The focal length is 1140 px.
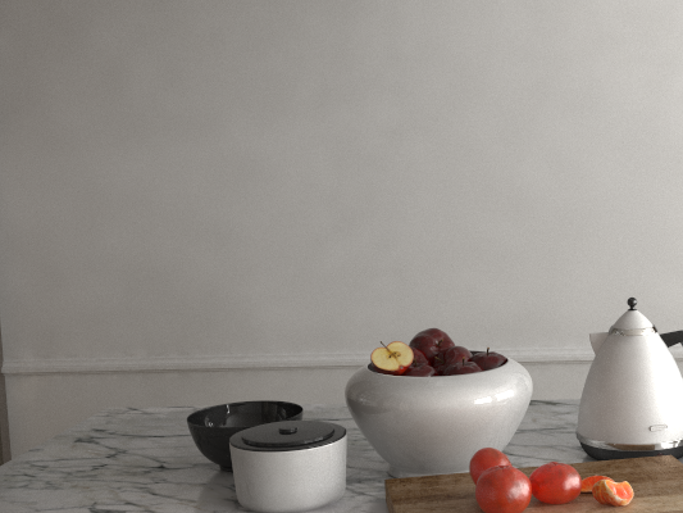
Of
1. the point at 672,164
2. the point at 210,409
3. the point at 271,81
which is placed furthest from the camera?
the point at 271,81

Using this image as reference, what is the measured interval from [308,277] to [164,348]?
18.8 inches

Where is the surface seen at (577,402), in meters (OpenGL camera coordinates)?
(0.43, -0.26, -2.03)

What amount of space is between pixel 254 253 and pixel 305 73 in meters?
0.53

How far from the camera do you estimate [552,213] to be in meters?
3.10

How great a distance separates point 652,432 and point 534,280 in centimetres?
156

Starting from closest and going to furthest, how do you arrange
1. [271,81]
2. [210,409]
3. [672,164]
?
[210,409], [672,164], [271,81]

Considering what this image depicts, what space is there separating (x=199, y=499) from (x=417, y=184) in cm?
171

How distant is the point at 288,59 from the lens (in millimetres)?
3214

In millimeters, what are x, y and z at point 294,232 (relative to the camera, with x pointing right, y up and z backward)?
(-132, 67, -3259)

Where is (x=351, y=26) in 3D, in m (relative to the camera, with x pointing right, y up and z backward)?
(0.03, 0.64, -3.17)

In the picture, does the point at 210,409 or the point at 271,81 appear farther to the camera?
the point at 271,81

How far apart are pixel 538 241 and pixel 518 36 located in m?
0.56

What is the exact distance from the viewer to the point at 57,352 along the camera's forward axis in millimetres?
3447

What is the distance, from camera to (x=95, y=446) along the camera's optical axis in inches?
76.3

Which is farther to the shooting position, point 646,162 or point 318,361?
point 318,361

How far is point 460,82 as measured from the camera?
3116 millimetres

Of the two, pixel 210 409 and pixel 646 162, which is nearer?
pixel 210 409

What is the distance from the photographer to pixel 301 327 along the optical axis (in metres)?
3.28

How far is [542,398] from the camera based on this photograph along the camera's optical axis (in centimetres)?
315

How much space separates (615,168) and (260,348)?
1.13 m

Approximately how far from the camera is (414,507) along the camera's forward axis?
4.57 feet

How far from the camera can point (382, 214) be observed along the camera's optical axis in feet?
10.5
